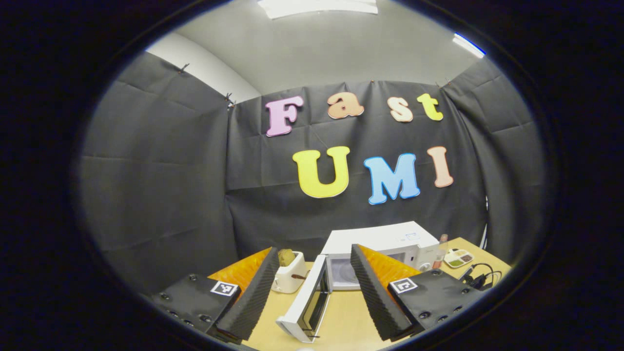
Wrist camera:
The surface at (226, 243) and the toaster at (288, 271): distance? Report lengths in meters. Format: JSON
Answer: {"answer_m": 0.527}
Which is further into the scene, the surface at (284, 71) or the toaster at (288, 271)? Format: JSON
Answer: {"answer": "surface at (284, 71)"}
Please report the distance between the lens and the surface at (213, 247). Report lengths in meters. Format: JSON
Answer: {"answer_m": 0.706}
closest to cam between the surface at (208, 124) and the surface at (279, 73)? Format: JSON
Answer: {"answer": "surface at (208, 124)"}
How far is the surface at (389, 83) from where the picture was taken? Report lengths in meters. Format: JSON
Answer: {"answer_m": 1.012}
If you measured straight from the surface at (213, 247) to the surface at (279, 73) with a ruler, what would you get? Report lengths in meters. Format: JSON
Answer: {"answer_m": 2.831}
